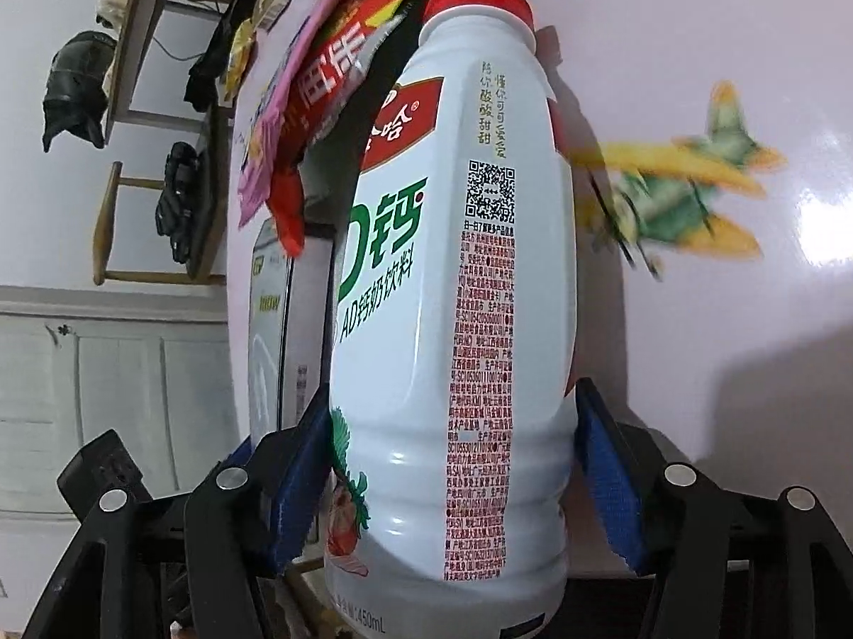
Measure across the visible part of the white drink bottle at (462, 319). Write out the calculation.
Actual size ≈ 5.9 cm
Endpoints: (334, 316), (576, 322)
Size in the image = √((576 − 334)² + (322 − 316)²) = 242 px
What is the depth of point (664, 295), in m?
0.109
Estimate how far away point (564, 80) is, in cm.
13.7
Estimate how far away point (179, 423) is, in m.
1.361
